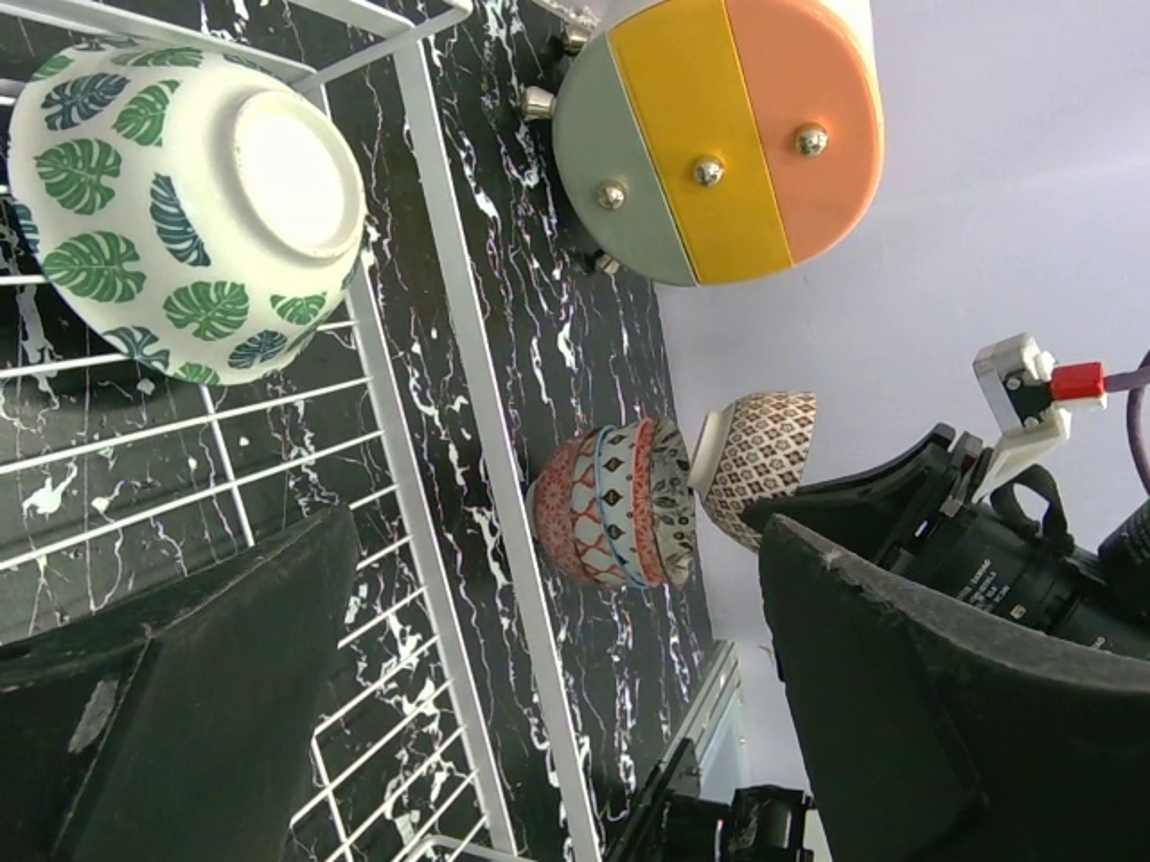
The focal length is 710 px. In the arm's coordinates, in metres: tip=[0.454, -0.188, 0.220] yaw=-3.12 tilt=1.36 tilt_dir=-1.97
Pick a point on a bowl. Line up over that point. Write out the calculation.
Bowl: pixel (189, 193)
Spot straight below the gripper: (48, 551)
Offset right in the picture: about -0.023 m (measured parallel to the ground, though from here the point appears right of the landing spot)
Offset up in the picture: about 0.099 m
Picture right, in the arm's axes = (cos(yaw), sin(yaw)) = (cos(-3.12), sin(-3.12)) = (-1.000, -0.022)
Picture up, in the arm's axes = (-sin(yaw), cos(yaw)) = (0.022, -1.000)
Move = offset right * picture right + offset up * picture up = -0.023 * (-1.000, -0.022) + 0.099 * (0.022, -1.000) = (0.025, -0.098) m
Goal = tip + move = (0.454, -0.188) + (0.025, -0.098) = (0.479, -0.286) m
Distance to move = sqrt(0.025^2 + (-0.098)^2) = 0.101 m
Already lined up (within 0.02 m)? 0.101 >= 0.02, so no
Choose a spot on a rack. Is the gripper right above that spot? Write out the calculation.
Rack: pixel (398, 36)
Spot straight below the gripper: (48, 551)
Offset right in the picture: about 0.040 m
Offset up in the picture: about 0.198 m
Picture right, in the arm's axes = (cos(yaw), sin(yaw)) = (cos(-3.12), sin(-3.12)) = (-1.000, -0.022)
Picture up, in the arm's axes = (-sin(yaw), cos(yaw)) = (0.022, -1.000)
Move = offset right * picture right + offset up * picture up = 0.040 * (-1.000, -0.022) + 0.198 * (0.022, -1.000) = (-0.036, -0.199) m
Goal = tip + move = (0.454, -0.188) + (-0.036, -0.199) = (0.418, -0.387) m
Distance to move = sqrt((-0.036)^2 + (-0.199)^2) = 0.202 m
Lined up (within 0.02 m)? 0.202 >= 0.02, so no
